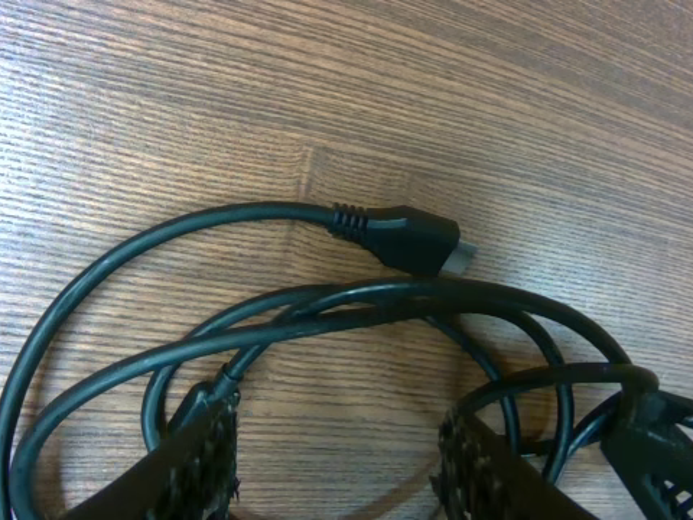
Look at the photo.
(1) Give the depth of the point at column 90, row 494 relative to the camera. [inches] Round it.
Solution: 6 in or so.
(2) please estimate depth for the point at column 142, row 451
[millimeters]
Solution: Close to 149 mm.
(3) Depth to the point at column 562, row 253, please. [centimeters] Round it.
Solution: The camera is 19 cm from the point at column 562, row 253.
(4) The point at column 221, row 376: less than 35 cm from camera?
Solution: yep
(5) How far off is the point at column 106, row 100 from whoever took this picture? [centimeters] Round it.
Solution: 14 cm, roughly.
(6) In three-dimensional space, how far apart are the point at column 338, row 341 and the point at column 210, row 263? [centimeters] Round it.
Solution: Somewhere around 5 cm.
